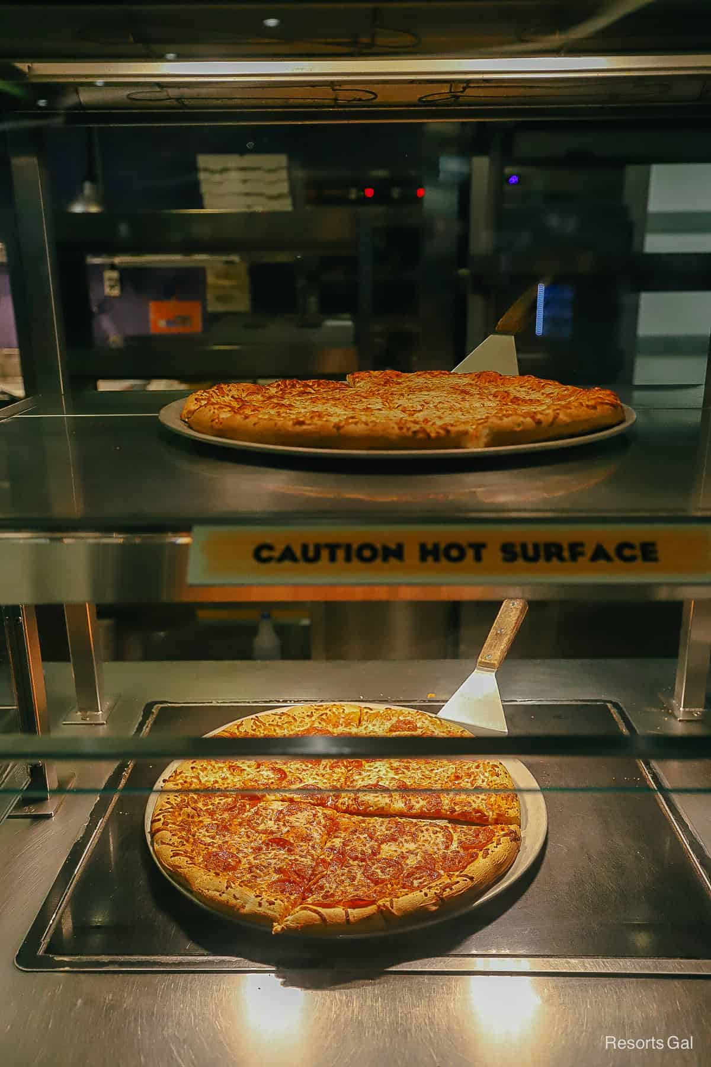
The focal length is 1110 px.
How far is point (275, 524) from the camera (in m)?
0.87
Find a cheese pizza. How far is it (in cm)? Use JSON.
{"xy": [402, 412], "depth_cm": 106.1}
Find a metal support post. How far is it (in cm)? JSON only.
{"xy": [86, 666], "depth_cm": 149.2}
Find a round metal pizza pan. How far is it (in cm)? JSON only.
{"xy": [388, 453], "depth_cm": 97.1}
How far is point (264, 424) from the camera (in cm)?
102.6
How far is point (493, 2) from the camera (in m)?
0.99
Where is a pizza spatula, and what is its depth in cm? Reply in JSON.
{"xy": [484, 679], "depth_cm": 144.3}
